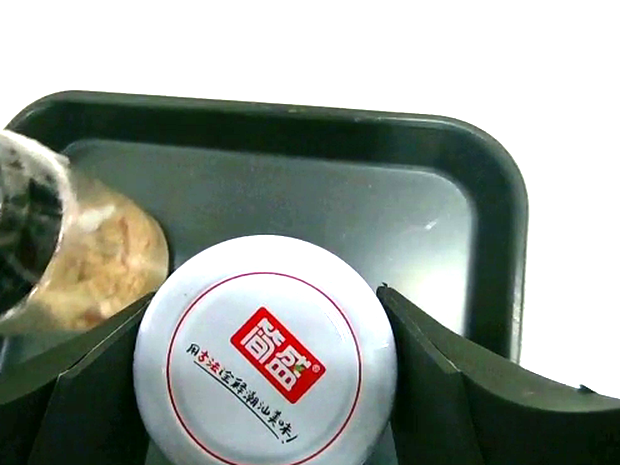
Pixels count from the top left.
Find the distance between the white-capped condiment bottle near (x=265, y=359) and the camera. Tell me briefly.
Roughly 0.112 m.

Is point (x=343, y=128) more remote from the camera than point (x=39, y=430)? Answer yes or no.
Yes.

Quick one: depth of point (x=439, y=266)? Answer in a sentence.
It's roughly 0.215 m from the lens.

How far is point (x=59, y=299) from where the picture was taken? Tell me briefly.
0.154 m from the camera.

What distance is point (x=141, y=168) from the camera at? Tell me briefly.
Depth: 0.240 m.

